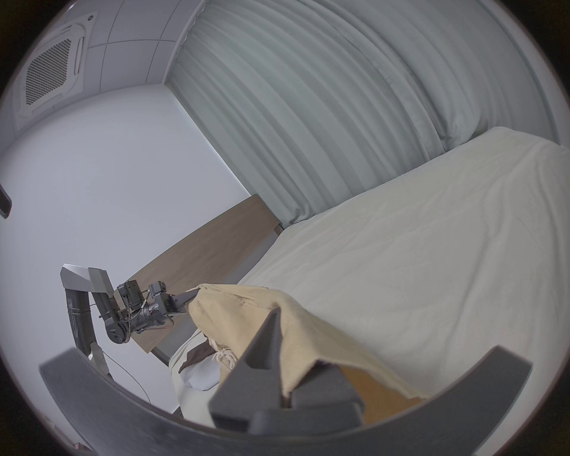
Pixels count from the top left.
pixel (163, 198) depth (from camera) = 1002 millimetres.
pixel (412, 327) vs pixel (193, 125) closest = Pixel (412, 327).
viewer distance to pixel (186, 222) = 1077 millimetres.
